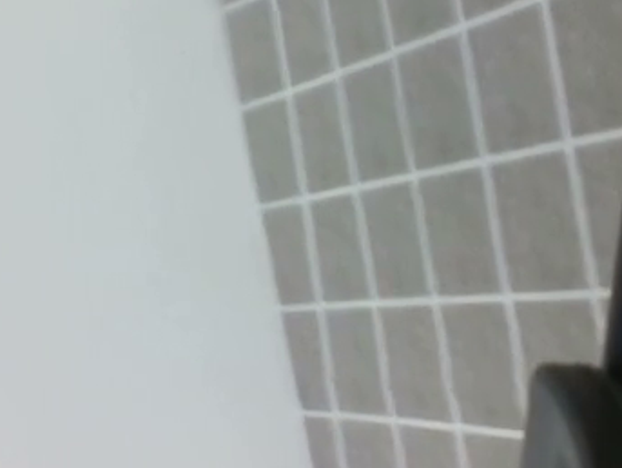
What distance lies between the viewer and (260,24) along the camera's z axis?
0.464 m

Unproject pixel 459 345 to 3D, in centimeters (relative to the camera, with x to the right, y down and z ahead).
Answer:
(5.1, 3.9, 39.2)

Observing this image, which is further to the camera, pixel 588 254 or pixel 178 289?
pixel 178 289

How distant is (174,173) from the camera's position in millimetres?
462

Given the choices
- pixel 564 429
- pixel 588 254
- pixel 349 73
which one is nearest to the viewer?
pixel 564 429

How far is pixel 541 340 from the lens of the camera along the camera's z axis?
35.9 centimetres

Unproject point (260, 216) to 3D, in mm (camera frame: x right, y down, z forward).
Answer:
(-23, -8, 489)

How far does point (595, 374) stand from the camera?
11.2 cm

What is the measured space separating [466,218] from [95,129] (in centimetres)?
15.9

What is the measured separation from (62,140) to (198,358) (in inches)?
4.36

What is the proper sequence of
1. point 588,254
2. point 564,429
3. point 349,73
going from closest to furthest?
1. point 564,429
2. point 588,254
3. point 349,73

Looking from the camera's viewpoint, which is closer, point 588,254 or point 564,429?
point 564,429

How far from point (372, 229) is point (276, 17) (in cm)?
10.1

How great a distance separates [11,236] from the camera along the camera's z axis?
41.6 cm

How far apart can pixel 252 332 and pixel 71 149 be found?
0.118 m

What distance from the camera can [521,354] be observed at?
1.202ft

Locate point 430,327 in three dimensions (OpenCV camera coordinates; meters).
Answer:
(0.043, 0.034, 0.404)

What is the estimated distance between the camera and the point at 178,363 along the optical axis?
463 millimetres

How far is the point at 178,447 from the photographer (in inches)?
18.17

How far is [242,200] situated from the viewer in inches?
19.05

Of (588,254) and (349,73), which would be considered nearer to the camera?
(588,254)

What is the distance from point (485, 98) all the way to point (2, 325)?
197mm

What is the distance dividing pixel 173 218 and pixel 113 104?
55mm
